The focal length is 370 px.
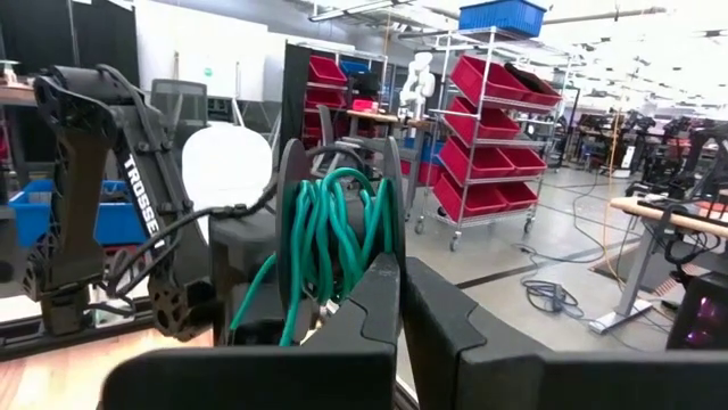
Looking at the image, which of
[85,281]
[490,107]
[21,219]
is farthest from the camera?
[490,107]

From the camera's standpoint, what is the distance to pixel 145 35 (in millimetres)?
3783

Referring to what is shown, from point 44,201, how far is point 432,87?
279.7 centimetres

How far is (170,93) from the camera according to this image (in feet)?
10.844

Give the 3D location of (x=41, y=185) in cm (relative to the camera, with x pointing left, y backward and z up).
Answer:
(154.9, -173.7, 10.6)

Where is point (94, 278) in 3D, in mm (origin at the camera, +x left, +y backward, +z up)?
(397, -533, -104)

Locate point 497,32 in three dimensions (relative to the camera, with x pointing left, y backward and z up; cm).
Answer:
(-98.5, -272.5, 130.3)

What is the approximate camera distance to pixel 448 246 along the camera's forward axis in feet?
10.248

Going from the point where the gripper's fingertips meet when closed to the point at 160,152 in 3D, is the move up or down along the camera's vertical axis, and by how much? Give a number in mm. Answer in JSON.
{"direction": "up", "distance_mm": 75}

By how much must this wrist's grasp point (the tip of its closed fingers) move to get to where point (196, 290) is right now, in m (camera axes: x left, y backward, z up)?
(0.160, -0.213, -0.055)

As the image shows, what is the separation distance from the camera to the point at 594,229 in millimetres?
3848

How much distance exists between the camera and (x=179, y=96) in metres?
3.336

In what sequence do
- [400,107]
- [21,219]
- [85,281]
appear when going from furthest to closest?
1. [400,107]
2. [21,219]
3. [85,281]

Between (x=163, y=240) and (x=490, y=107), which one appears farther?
(x=490, y=107)

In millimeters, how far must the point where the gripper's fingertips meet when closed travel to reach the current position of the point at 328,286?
27

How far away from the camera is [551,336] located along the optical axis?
2003 mm

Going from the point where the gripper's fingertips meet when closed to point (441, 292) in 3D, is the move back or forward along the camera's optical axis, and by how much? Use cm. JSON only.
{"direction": "back", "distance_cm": 2.9}

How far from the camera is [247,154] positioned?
179.3cm

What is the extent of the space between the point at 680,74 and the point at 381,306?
6019mm

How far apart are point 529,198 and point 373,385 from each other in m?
3.789

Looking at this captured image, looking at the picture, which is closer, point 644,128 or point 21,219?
point 21,219

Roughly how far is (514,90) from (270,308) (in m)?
3.095

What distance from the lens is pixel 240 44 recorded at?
14.277ft

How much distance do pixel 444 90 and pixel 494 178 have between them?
881 millimetres

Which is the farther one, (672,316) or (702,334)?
(672,316)

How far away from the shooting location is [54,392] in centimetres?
45.2

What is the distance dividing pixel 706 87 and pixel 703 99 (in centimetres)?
14.2
